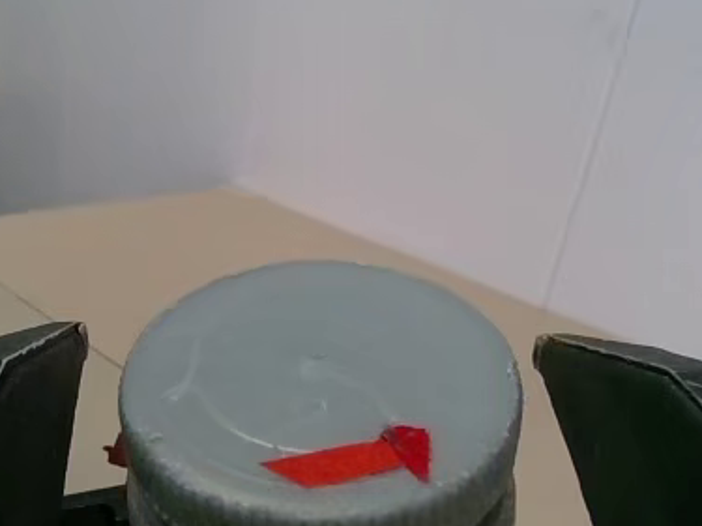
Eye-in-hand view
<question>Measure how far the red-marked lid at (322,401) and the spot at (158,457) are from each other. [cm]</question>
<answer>1.7 centimeters.</answer>
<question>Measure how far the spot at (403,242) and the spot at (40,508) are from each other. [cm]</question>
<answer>69.1 centimeters.</answer>
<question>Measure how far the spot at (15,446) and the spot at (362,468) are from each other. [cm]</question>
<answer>3.4 centimeters.</answer>
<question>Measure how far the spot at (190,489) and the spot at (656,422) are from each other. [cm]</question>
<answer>4.8 centimeters.</answer>
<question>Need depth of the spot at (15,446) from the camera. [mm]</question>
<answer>68 millimeters.</answer>
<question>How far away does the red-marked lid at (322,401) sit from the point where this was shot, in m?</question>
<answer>0.074 meters.</answer>
